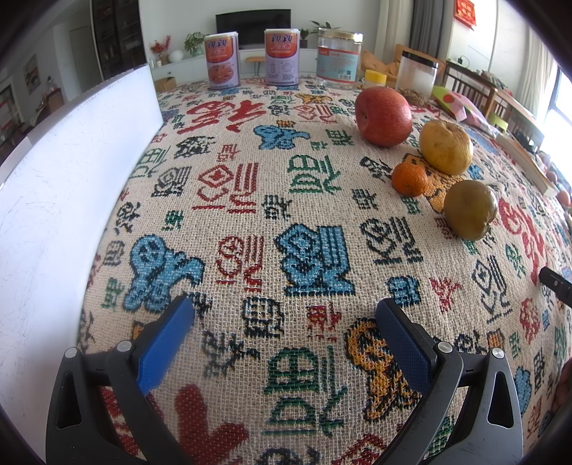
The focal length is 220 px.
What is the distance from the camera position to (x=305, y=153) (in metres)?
0.200

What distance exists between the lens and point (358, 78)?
33.9cm

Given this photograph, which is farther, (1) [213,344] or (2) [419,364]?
(1) [213,344]

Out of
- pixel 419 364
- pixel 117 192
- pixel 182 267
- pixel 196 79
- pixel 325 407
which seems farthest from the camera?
pixel 196 79

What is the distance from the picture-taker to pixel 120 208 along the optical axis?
6.25 inches

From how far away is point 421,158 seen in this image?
0.682 feet

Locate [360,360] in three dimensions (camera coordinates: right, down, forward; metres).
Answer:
(0.039, 0.063, 0.095)

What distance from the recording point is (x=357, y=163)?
0.628 feet

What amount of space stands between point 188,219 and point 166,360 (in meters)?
0.102

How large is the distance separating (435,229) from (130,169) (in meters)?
0.293

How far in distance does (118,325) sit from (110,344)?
0.57 inches

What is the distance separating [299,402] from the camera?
0.273 feet

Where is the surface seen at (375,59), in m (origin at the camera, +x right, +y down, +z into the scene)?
(0.844, -1.627, 1.407)

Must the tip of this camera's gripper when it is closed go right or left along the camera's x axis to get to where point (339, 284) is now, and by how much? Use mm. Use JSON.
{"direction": "right", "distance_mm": 33}

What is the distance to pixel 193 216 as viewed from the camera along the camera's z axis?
0.497ft

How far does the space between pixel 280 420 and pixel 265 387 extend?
0.019 meters

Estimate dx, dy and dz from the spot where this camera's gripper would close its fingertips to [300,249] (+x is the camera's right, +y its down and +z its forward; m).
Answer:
(0.011, -0.027, 0.005)

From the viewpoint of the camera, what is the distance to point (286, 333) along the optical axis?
10.5 cm

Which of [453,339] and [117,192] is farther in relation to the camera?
[117,192]

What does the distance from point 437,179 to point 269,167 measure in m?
0.171

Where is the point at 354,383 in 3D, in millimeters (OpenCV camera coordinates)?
(36, 73, 88)

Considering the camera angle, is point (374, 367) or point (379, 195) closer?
point (374, 367)

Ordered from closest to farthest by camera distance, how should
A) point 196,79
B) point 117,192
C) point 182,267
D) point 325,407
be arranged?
point 325,407 < point 182,267 < point 117,192 < point 196,79

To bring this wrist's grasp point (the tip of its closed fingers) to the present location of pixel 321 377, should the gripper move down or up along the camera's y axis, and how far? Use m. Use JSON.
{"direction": "down", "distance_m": 0.034}

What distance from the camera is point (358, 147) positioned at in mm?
209

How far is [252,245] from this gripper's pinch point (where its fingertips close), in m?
0.035

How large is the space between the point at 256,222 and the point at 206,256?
0.133ft
